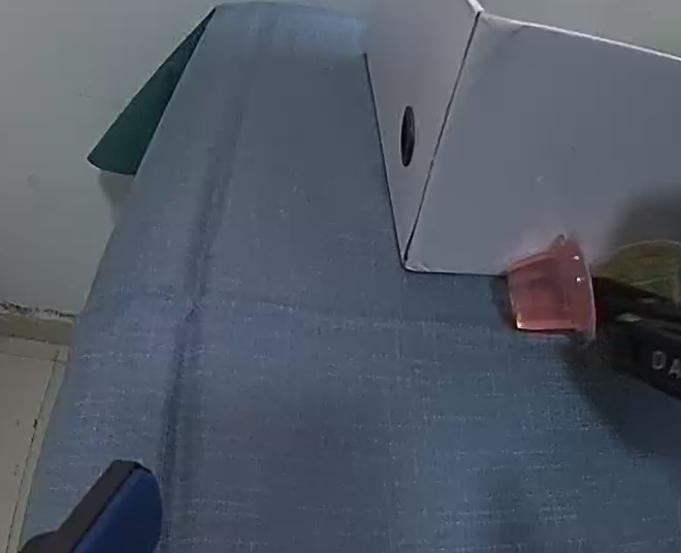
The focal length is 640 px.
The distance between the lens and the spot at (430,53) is 9.5 inches.
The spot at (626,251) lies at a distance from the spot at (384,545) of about 6.3 inches.
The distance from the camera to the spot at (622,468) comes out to 8.4 inches.
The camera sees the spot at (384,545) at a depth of 7.4 inches.
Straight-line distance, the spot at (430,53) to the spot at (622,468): 7.0 inches.
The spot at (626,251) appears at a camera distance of 10.0 inches.
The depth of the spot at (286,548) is 7.2 inches.
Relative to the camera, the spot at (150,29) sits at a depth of 22.1 inches.
